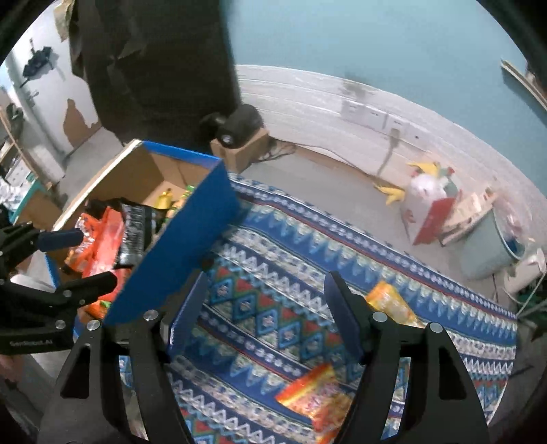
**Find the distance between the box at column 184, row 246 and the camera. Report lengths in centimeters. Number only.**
25.9

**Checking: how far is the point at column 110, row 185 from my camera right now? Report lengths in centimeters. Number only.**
32.1

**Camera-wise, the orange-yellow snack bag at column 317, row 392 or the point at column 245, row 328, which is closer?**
orange-yellow snack bag at column 317, row 392

